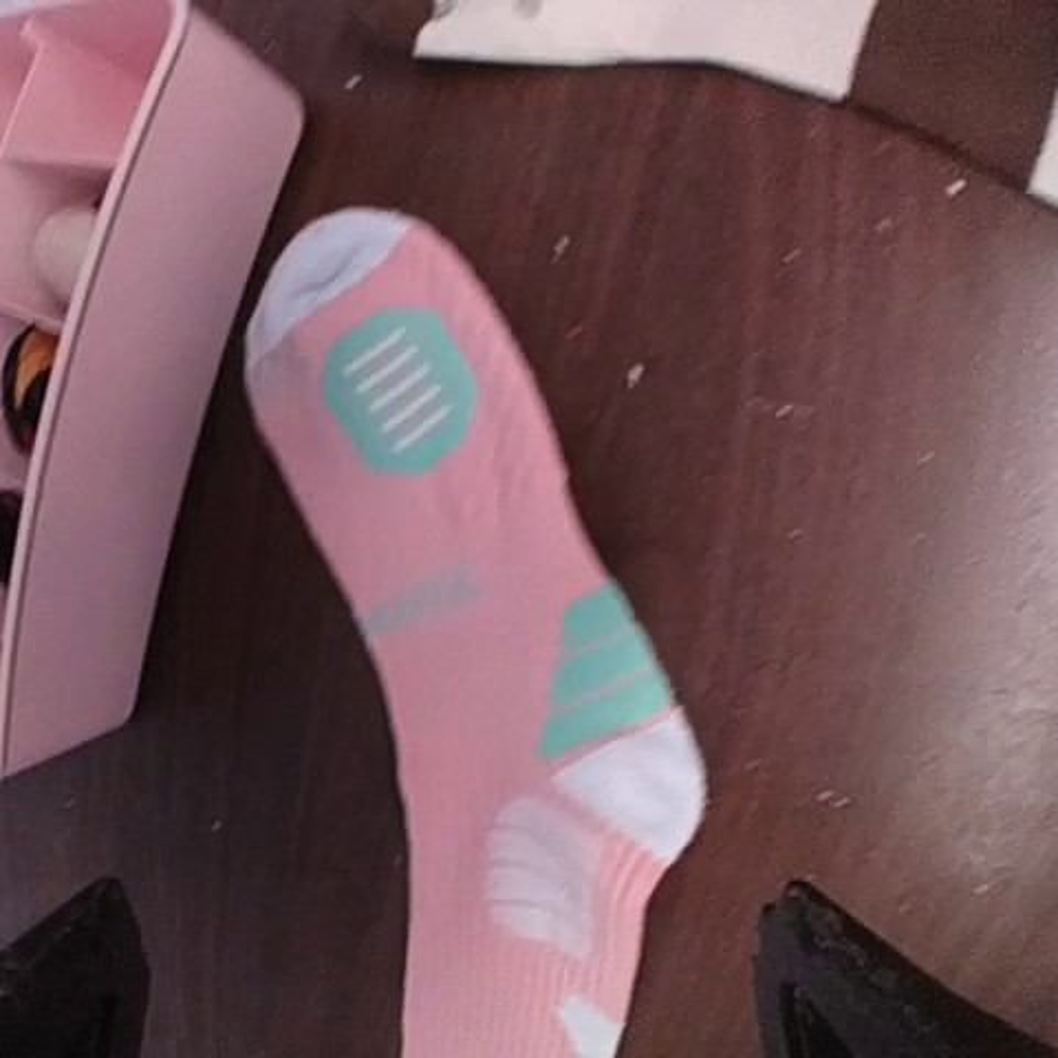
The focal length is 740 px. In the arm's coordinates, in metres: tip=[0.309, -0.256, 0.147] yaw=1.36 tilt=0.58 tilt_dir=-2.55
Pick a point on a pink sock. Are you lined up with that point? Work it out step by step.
Pink sock: at (547, 754)
Going straight down, the gripper lands at: (635, 719)
Offset right in the picture ~ -0.026 m
Offset up in the picture ~ -0.013 m
Picture right, in the arm's axes = (cos(yaw), sin(yaw)) = (cos(1.36), sin(1.36)) = (0.209, 0.978)
Picture up, in the arm's axes = (-sin(yaw), cos(yaw)) = (-0.978, 0.209)
Move = offset right * picture right + offset up * picture up = -0.026 * (0.209, 0.978) + (-0.013) * (-0.978, 0.209) = (0.007, -0.028) m
Goal = tip + move = (0.309, -0.256) + (0.007, -0.028) = (0.316, -0.284) m
Length of the move = sqrt(0.007**2 + (-0.028)**2) = 0.029 m
Lined up (within 0.02 m)? 0.029 >= 0.02, so no
